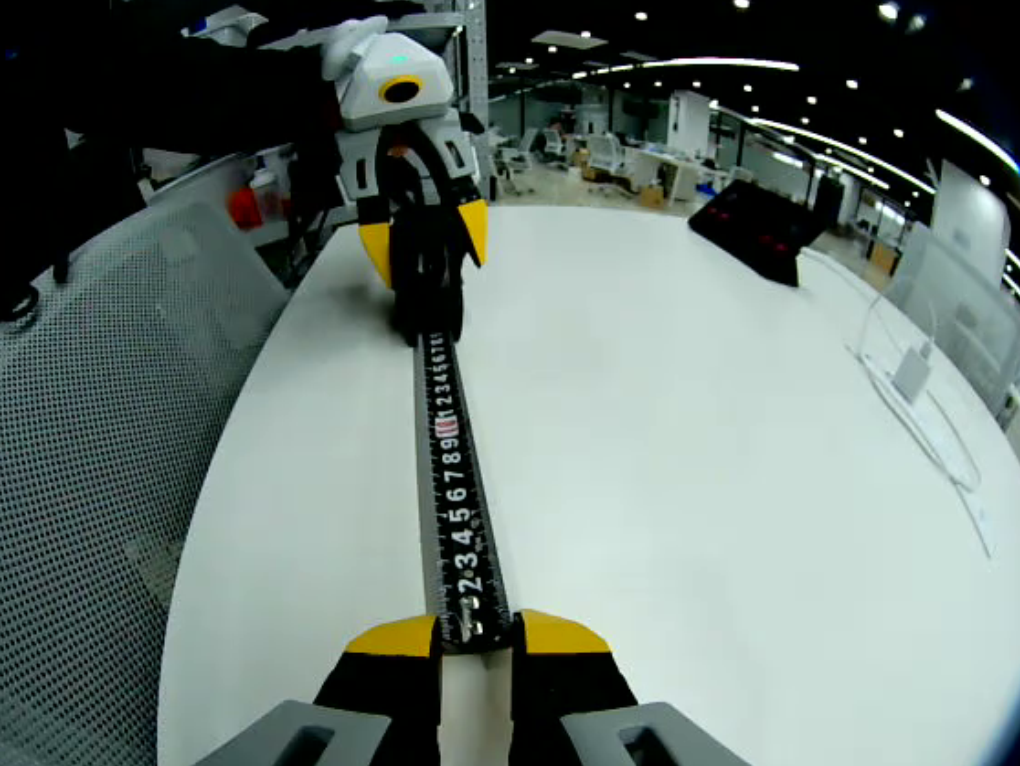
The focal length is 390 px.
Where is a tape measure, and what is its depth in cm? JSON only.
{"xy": [463, 571], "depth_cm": 13.4}
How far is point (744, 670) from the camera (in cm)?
10.3
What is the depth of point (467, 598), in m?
0.13
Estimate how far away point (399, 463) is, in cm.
18.4
